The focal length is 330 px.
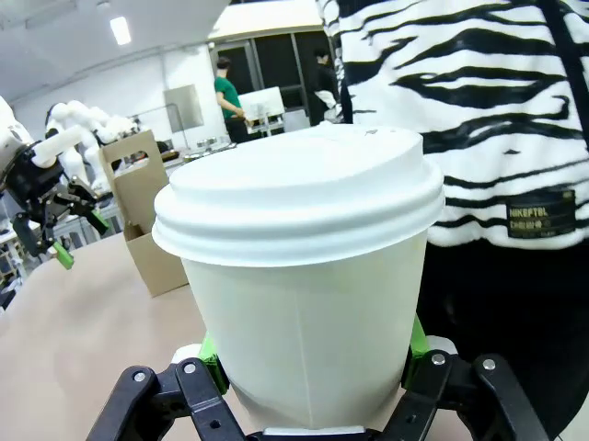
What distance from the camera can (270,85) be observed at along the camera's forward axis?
5871mm

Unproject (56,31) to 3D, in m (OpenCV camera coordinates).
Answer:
(-2.514, -2.080, 2.430)

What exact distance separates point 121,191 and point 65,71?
5461 millimetres

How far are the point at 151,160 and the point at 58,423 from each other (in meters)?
0.386

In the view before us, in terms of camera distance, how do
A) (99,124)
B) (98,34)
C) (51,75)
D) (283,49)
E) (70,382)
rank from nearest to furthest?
(70,382) → (99,124) → (98,34) → (51,75) → (283,49)

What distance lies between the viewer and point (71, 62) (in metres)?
3.705

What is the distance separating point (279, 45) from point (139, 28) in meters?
2.907

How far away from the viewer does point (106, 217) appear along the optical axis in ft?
5.917

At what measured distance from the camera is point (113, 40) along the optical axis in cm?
366.6

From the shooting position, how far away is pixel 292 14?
5.491m

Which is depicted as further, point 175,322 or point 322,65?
point 322,65

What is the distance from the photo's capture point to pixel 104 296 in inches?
18.90

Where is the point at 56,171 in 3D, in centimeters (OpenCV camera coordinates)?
(-33.0, -7.9, 37.8)

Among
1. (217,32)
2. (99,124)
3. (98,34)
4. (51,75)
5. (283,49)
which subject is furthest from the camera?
(283,49)

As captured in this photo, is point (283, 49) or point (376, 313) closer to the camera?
point (376, 313)

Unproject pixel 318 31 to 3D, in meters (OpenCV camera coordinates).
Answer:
(0.475, -3.913, 5.857)

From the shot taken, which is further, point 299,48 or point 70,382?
point 299,48

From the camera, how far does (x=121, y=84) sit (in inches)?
195.77

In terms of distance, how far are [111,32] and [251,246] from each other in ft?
15.341

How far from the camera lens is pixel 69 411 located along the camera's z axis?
0.253 metres

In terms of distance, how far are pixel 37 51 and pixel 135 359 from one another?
4.307 meters

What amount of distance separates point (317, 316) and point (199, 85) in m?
6.248

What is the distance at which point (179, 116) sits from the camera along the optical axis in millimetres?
5498
